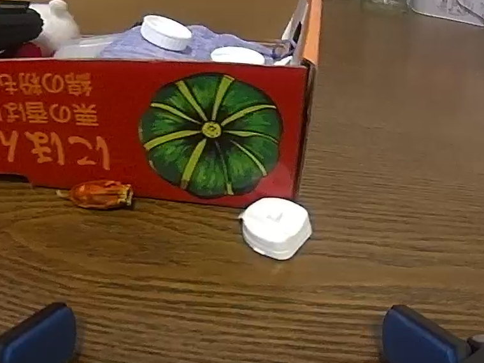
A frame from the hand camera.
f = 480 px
Which direction, left or right, must x grow across the image so that the orange wrapped sweet gets a larger x than the white flat lid?
1) right
2) left
Answer:
2
Which is nearer the left edge of the frame, the orange wrapped sweet or the white flat lid?
1) the orange wrapped sweet
2) the white flat lid
Answer:
1
Would nudging the camera leftward bring the red box at [39, 125] closer to the middle of the view?
1) no
2) yes
Answer:
2
